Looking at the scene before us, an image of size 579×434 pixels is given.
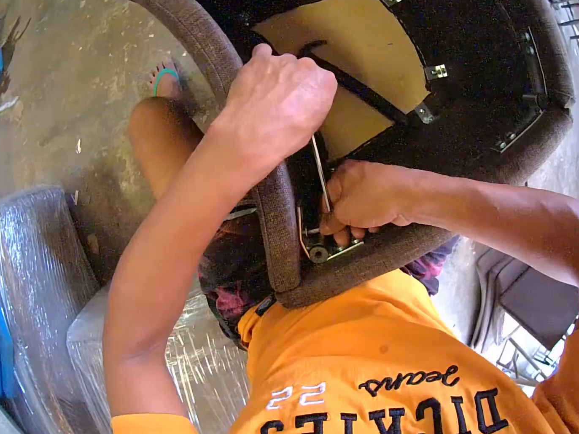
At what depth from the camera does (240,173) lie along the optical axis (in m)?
0.172

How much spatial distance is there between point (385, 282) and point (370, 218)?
0.118 m

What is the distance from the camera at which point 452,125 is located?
49.2 cm

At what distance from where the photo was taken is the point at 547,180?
1.036 metres

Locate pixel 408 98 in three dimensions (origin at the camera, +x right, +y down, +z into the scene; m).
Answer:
(0.260, -0.264, 0.487)

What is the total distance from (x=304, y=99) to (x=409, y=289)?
0.267 m

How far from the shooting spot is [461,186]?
0.570 ft

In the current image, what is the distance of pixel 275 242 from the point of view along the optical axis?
26.0 centimetres

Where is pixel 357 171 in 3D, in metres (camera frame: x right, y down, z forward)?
(0.064, -0.042, 0.234)

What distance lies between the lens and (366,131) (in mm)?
532

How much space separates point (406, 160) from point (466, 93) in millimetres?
238

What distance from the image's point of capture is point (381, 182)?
0.689 feet

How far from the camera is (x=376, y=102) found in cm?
50.9

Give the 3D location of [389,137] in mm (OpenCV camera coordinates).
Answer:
(221, -179, 531)

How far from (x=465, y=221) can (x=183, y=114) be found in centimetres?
41.1

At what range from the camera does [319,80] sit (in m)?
0.186
